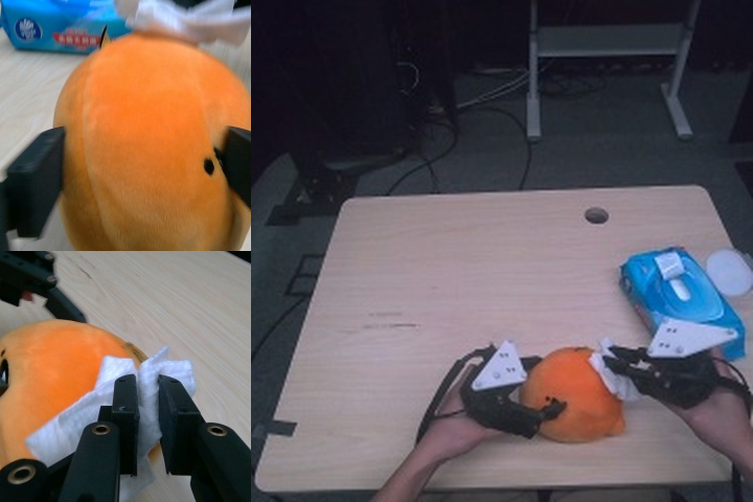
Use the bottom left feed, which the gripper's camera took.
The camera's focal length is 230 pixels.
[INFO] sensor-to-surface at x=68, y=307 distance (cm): 17.3
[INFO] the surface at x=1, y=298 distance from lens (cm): 19.4
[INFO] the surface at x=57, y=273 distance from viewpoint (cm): 39.0
